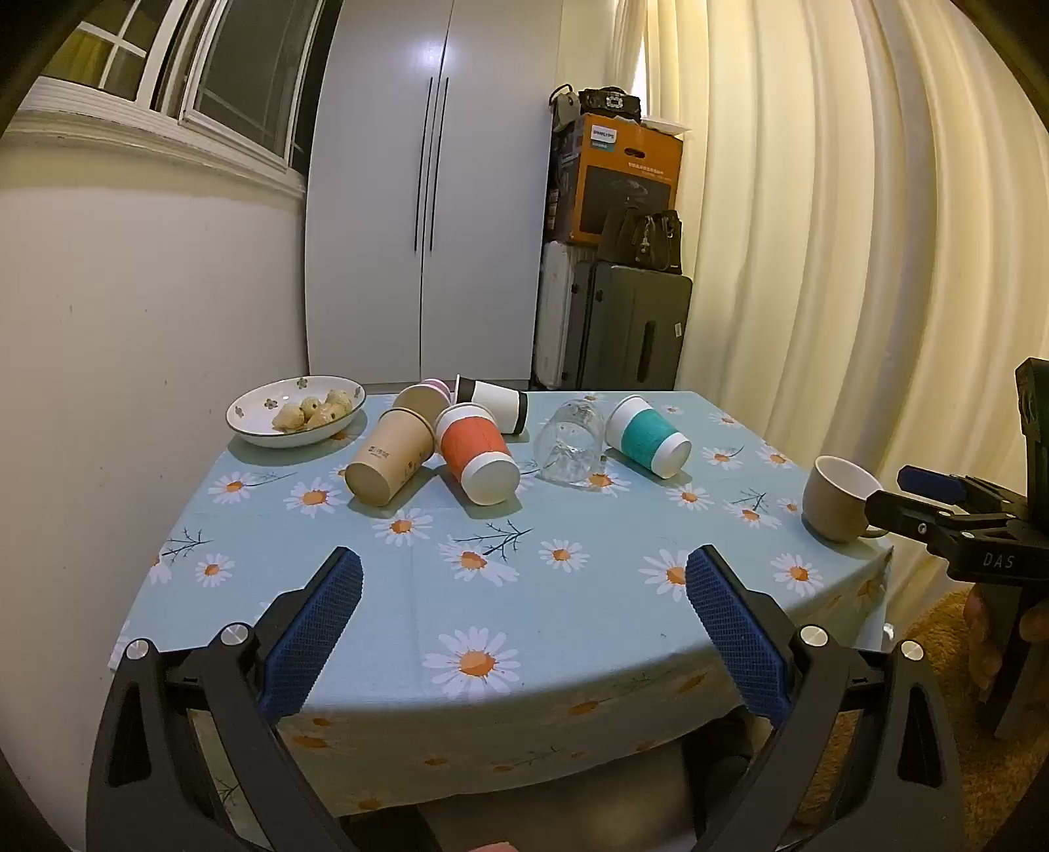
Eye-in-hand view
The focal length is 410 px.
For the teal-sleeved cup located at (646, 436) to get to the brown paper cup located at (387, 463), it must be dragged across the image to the left.
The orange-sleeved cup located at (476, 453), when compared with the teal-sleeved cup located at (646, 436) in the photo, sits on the left.
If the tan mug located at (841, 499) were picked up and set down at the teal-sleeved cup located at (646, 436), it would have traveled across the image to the left.
